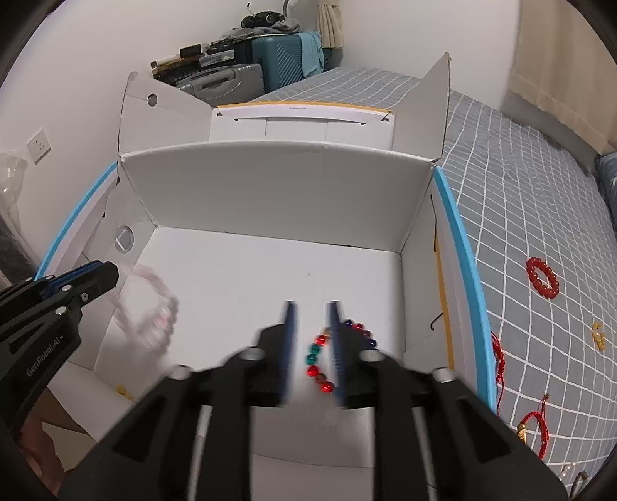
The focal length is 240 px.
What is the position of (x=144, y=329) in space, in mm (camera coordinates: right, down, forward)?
(-180, 84, 194)

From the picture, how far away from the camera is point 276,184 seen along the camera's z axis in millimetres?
210

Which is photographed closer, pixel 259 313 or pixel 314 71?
pixel 259 313

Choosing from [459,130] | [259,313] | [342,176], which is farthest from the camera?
[459,130]

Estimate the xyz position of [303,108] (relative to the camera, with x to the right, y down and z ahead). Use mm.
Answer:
(-20, -252, 368)

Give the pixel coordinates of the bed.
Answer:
(540, 200)

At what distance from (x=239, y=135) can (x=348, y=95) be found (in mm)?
530

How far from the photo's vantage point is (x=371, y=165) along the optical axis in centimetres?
18.0

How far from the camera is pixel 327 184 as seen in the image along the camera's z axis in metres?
0.202

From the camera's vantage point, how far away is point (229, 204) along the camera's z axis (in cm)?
23.8

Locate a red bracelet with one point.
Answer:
(542, 277)

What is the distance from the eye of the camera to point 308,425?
0.501 ft

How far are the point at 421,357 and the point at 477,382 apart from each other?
7.5 cm

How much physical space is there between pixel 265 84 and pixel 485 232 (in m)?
0.944

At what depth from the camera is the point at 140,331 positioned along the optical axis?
192 millimetres

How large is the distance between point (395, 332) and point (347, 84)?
0.942 metres

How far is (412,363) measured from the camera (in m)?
0.164

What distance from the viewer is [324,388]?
0.560 feet

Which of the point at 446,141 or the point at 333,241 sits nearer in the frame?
the point at 333,241
